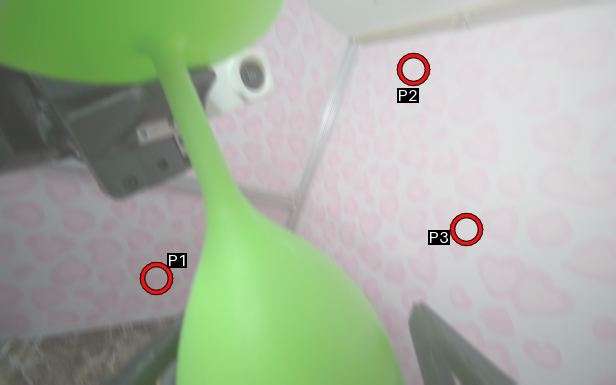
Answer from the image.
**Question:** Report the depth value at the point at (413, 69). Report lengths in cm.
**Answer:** That's 57.6 cm.

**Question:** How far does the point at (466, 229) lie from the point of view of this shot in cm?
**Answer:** It's about 43.4 cm away.

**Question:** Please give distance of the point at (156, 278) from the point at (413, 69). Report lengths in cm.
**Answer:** I get 92.6 cm.

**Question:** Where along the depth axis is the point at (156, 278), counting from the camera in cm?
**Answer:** It's roughly 65.3 cm from the lens.

